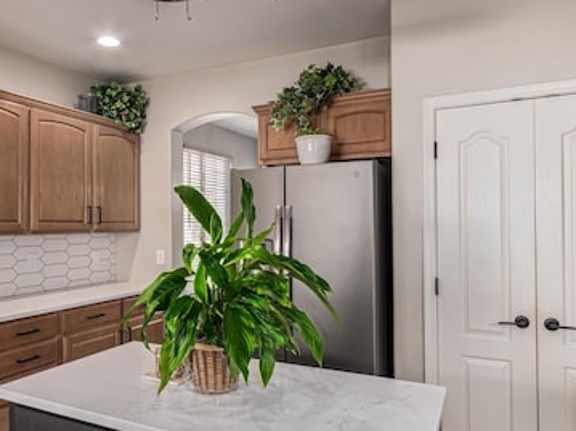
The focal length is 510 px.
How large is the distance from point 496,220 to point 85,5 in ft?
8.67

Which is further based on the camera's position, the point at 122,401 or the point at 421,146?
the point at 421,146

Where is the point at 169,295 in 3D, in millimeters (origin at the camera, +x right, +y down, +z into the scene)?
(-358, 241, 1501)

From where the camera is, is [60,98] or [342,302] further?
[60,98]

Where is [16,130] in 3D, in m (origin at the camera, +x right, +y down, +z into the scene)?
(-1.85, -0.58, 3.31)

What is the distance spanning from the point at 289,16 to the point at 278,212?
126 centimetres

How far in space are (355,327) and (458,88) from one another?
1.42 metres

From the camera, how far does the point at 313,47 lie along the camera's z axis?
390 centimetres

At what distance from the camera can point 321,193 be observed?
304 cm

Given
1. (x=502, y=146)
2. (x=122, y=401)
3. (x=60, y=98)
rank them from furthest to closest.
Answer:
(x=60, y=98), (x=502, y=146), (x=122, y=401)

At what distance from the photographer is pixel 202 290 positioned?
1431 millimetres

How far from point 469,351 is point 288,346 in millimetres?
1745

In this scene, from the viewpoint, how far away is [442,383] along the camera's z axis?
2914 mm

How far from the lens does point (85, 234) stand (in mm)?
4256

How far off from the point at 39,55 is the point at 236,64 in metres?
1.55

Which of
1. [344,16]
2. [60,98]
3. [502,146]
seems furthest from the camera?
[60,98]

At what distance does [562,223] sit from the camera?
8.95 ft

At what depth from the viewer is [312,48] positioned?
3.93 meters

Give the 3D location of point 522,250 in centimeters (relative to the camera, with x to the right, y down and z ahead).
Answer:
(119, 18, 280)

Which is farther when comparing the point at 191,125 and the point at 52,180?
the point at 191,125

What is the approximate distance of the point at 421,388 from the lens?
1.74 metres

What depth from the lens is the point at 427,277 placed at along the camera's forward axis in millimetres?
2964

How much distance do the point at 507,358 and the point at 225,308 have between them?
6.37ft
